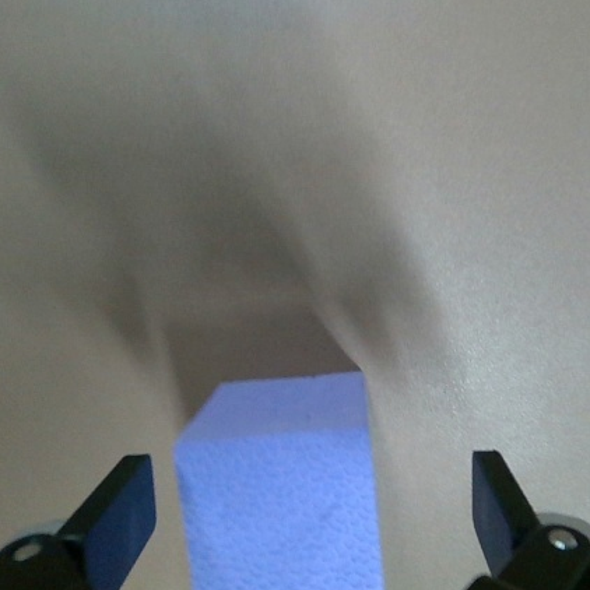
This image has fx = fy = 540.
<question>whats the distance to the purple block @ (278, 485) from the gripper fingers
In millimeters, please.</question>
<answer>14 millimeters</answer>
